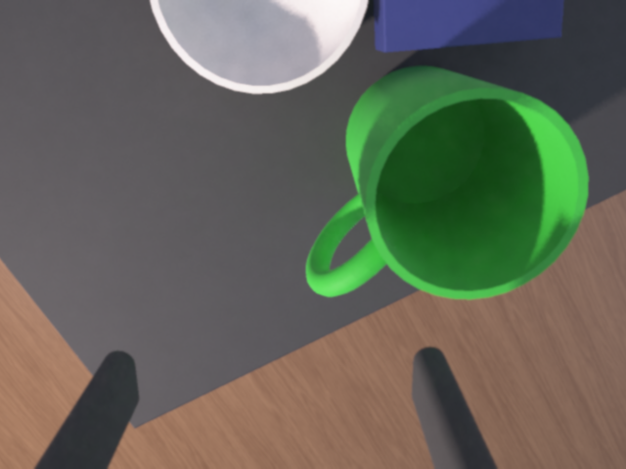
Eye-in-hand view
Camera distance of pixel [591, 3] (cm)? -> 26.1
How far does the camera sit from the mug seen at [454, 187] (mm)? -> 285
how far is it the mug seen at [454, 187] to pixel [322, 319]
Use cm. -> 10.0
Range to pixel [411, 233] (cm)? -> 24.2
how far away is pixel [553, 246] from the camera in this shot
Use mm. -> 188
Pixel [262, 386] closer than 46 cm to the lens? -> nope
